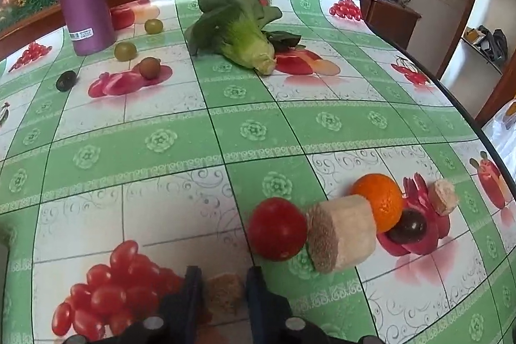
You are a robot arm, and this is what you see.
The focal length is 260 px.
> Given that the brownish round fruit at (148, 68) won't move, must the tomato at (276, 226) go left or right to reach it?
Left
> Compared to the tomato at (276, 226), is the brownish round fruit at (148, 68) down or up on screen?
Up
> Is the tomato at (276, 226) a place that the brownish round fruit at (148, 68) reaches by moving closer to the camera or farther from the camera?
Closer
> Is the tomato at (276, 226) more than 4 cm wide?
Nope
